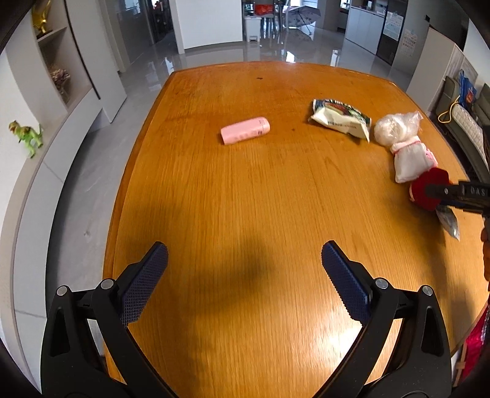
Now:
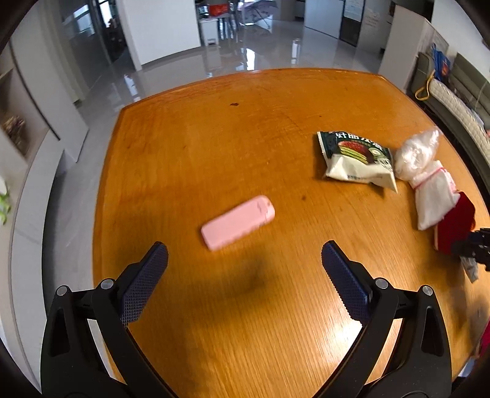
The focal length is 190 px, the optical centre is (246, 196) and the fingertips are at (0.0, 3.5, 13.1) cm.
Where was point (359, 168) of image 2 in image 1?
[335, 116]
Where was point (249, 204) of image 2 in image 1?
[254, 119]
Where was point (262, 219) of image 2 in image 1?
[260, 128]
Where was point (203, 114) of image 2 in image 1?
[235, 81]
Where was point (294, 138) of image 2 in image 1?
[296, 101]
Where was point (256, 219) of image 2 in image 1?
[255, 126]
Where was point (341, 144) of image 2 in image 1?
[326, 103]
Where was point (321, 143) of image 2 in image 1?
[314, 104]
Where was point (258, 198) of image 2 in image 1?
[260, 118]
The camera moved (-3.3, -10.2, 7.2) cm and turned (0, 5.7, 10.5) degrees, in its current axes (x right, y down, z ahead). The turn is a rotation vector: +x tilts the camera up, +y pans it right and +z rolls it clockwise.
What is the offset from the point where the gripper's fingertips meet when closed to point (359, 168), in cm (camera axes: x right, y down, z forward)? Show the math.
In image 1: (335, 116)
Lens distortion: too large to triangulate
Depth by eye ~ 16.6 cm
Right of the camera ~ 11.4 cm
Down from the camera ~ -2.9 cm
From the fingertips = (right, down, depth) - fingertips = (11.4, -2.9, 16.6) - (0.0, 3.5, 13.1) = (11.4, -6.4, 3.5) cm
Between the fingers? no
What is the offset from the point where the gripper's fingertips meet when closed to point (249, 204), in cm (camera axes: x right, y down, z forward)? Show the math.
In image 1: (254, 119)
Lens distortion: small
With the camera's turn undone = (254, 119) rotated by (0, -5.7, -10.5) degrees = (221, 120)
Disparity in y = 120 - 204 = -84 px
Pixels from centre = 120 - 196 = -76 px
Depth = (focal length * move down - pixels from centre * move ahead) / disparity = (190 * (-10.2) - (-76) * 7.2) / (-84) = (-1938 - (-547.2)) / (-84) = -1390.8 / (-84) = 16.6 cm
Right of the camera = (x - centre x) * depth / focal length = (249 - 246) * 16.6 / 190 = 0.3 cm
Down from the camera = (y - centre y) * depth / focal length = (204 - 196) * 16.6 / 190 = 0.7 cm
From the fingertips = (right, down, depth) - fingertips = (0.3, 0.7, 16.6) - (0.0, 3.5, 13.1) = (0.3, -2.8, 3.5) cm
Between the fingers? no
